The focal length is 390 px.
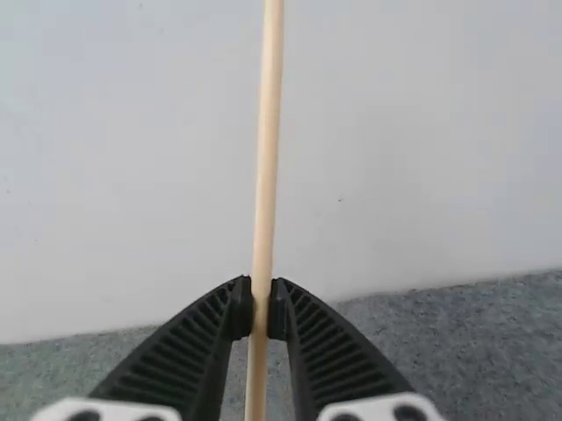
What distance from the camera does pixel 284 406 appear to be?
344 mm

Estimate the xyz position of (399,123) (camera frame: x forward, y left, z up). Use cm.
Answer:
(31.1, -8.6, 6.9)

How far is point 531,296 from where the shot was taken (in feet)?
1.331

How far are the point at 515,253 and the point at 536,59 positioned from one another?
0.212m

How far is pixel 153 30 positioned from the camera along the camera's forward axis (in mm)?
255

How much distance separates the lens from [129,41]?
258mm

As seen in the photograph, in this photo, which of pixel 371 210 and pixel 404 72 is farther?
pixel 371 210

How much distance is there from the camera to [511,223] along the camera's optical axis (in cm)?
39.0

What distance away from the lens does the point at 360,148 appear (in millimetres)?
323

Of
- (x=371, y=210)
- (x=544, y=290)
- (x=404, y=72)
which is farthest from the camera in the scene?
(x=544, y=290)

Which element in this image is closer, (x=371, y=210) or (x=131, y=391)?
(x=131, y=391)

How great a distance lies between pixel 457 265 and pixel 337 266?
130mm

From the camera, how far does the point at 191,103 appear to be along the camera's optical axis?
0.287m

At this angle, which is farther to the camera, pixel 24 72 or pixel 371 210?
pixel 371 210

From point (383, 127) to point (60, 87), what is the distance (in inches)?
9.27

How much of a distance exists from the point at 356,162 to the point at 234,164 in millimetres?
101

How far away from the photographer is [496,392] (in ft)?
1.100

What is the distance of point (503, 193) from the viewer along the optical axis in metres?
0.366

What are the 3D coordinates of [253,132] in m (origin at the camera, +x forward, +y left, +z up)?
(0.306, 0.028, 0.061)

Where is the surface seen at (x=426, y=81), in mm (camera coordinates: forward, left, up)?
(290, -100, 95)

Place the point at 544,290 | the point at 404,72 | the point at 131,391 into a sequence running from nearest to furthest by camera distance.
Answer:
the point at 131,391, the point at 404,72, the point at 544,290

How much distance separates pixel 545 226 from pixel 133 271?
1.354 feet

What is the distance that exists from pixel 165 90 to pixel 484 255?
347 millimetres
